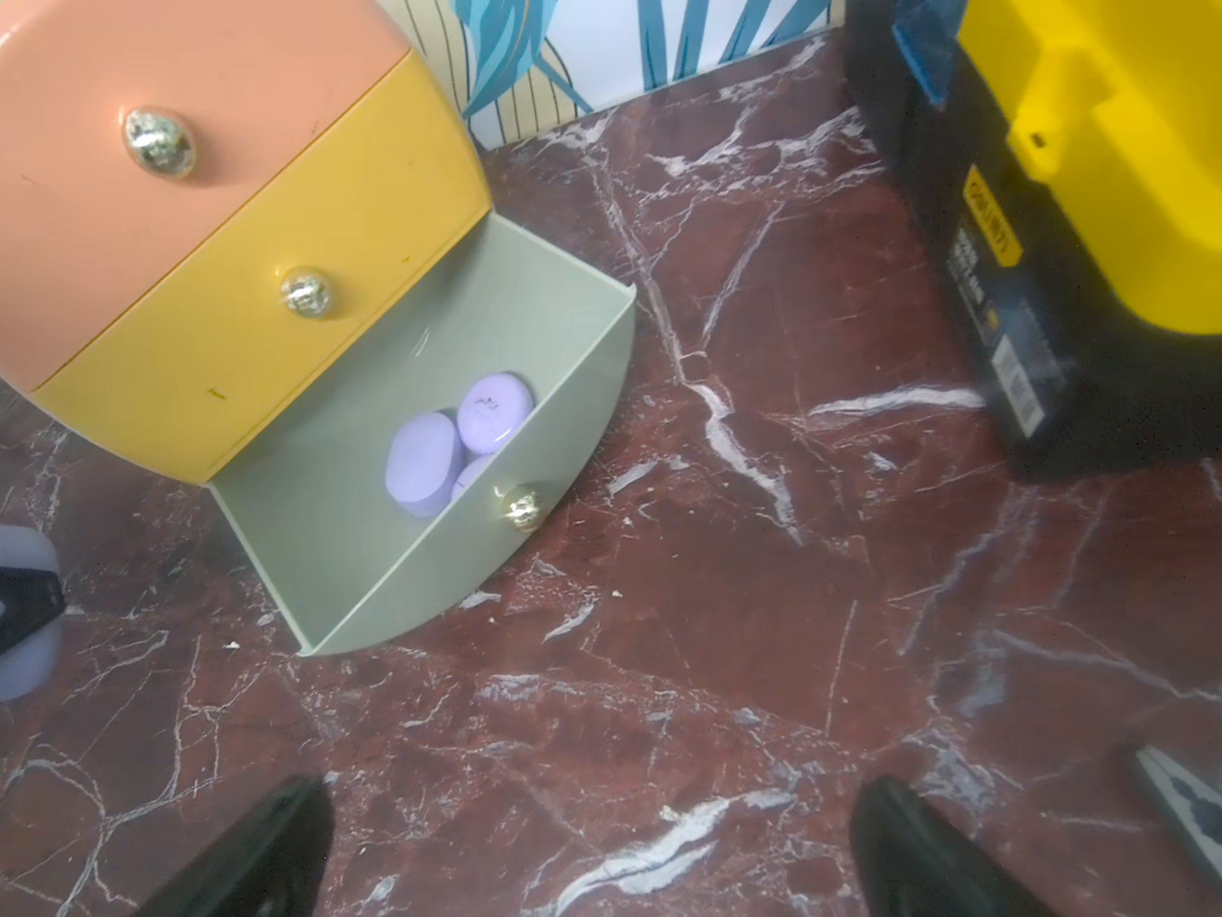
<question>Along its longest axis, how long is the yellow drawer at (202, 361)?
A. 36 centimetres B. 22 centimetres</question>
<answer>B</answer>
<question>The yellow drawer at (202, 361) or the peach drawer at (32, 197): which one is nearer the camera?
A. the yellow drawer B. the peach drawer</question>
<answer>B</answer>
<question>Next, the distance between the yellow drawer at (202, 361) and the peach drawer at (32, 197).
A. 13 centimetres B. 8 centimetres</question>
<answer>B</answer>
